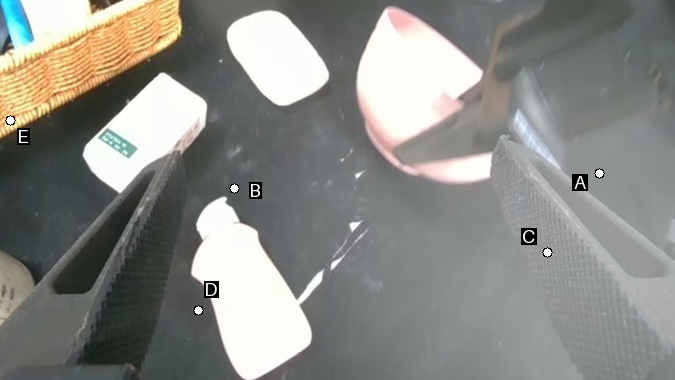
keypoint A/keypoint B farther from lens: keypoint A
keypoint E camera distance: 26 centimeters
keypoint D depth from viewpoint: 27 centimeters
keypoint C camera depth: 10 centimeters
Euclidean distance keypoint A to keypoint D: 43 centimeters
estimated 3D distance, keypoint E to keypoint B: 16 centimeters
